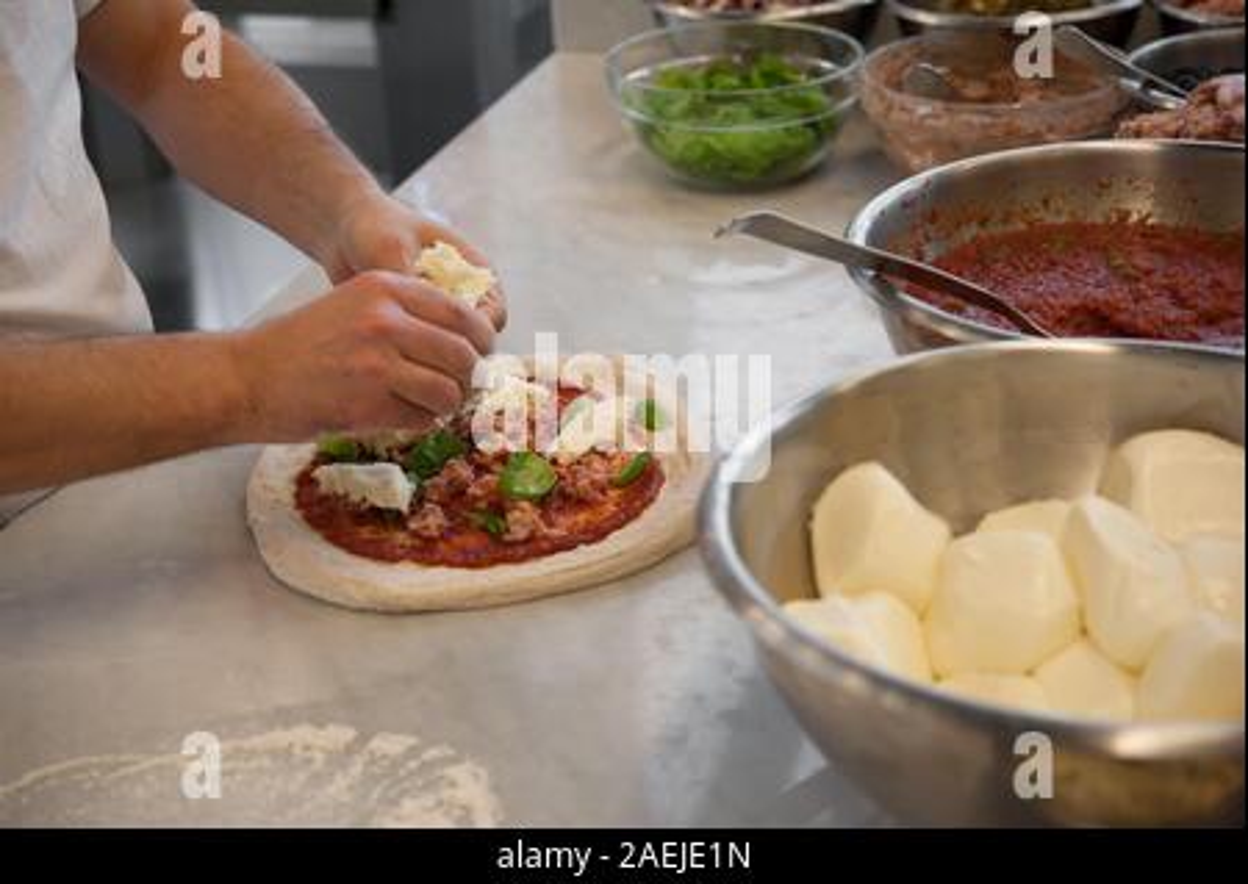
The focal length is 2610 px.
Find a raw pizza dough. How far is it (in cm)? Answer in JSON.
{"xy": [464, 586], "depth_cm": 158.3}
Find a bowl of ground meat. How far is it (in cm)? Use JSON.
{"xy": [977, 98], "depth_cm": 206.1}
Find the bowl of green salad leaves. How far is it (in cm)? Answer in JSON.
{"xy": [736, 98], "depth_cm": 214.2}
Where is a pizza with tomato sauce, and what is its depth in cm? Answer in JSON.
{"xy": [486, 497], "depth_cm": 166.9}
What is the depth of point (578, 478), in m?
1.678
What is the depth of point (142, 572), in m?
1.644
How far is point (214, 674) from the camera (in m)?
1.539
